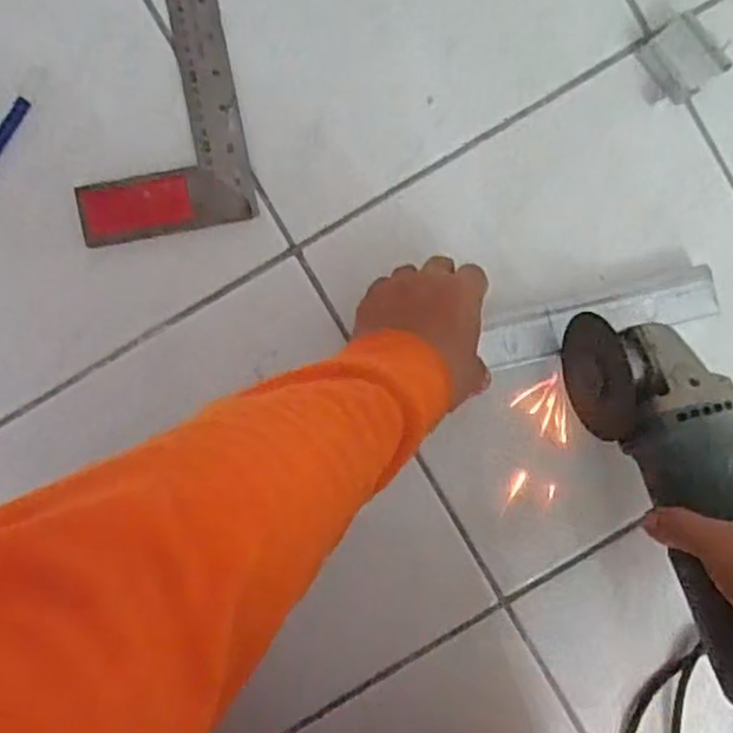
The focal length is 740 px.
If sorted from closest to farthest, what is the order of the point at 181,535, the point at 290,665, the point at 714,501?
the point at 181,535
the point at 714,501
the point at 290,665

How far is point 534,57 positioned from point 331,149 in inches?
6.40

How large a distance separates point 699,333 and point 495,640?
10.81 inches

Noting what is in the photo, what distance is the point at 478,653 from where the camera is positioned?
0.545 m

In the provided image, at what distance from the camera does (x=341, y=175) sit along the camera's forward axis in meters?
0.552

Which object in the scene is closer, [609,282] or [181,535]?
[181,535]

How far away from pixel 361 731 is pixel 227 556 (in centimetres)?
38.0

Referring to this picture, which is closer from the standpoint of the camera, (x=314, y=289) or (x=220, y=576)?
(x=220, y=576)

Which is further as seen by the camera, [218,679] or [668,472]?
[668,472]

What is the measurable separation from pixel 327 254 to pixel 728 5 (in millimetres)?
345

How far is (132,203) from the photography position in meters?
0.537

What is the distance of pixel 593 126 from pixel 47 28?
39.6cm

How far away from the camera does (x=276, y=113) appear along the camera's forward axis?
548 mm

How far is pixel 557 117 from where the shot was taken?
570 millimetres

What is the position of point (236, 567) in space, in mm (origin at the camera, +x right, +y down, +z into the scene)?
(-40, 61, 220)

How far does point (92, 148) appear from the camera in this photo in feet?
1.762

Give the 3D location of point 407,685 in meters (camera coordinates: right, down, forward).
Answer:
(0.030, 0.239, 0.538)

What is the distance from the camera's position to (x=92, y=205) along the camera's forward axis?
534 mm

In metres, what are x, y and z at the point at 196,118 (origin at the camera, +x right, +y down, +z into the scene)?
(-0.122, -0.174, 0.546)

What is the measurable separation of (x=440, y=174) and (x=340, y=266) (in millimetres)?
99

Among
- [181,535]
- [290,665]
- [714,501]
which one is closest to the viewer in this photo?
[181,535]

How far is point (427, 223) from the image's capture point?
55.6 cm

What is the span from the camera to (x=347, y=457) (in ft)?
1.021
